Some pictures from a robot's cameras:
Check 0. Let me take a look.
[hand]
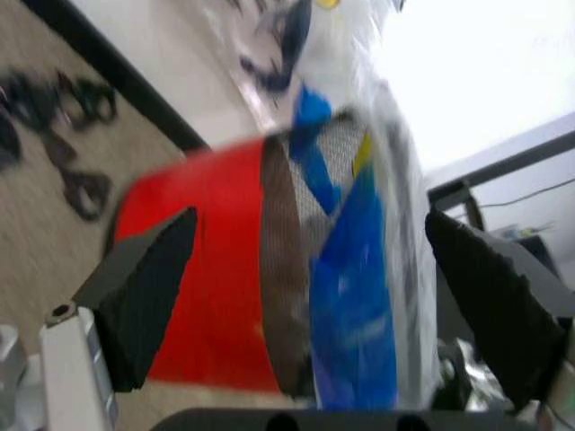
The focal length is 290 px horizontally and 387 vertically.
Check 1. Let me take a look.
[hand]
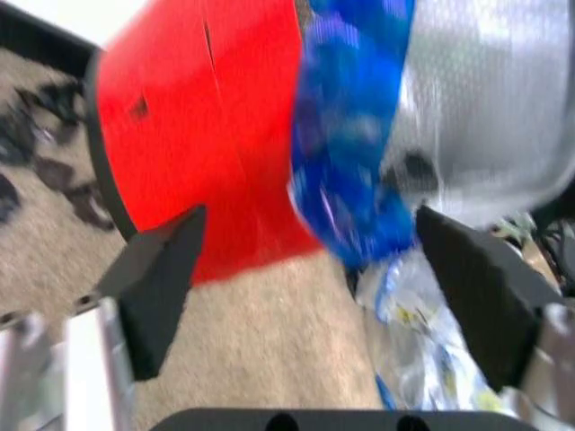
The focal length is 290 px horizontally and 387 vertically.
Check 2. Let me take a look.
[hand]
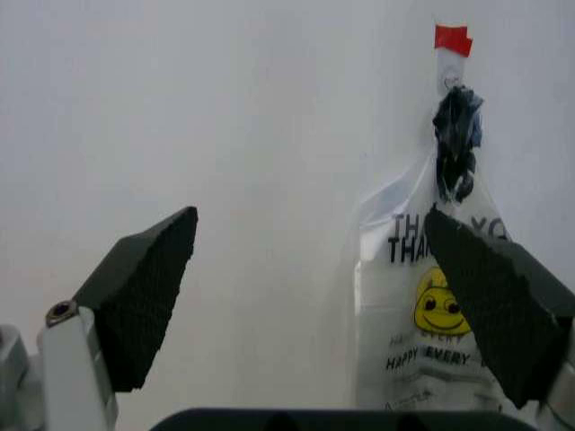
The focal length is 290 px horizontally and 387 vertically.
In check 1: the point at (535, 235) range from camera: 25cm.
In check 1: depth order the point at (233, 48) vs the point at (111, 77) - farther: The point at (111, 77).
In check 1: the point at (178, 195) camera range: 18cm.
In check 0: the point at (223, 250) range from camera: 22cm.
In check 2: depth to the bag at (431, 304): 48cm.
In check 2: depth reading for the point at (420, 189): 45cm.
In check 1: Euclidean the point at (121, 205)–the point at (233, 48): 11cm.
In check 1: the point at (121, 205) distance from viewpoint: 20cm.
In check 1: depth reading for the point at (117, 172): 19cm.
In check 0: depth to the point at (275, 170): 21cm.
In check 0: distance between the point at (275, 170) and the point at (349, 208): 6cm.
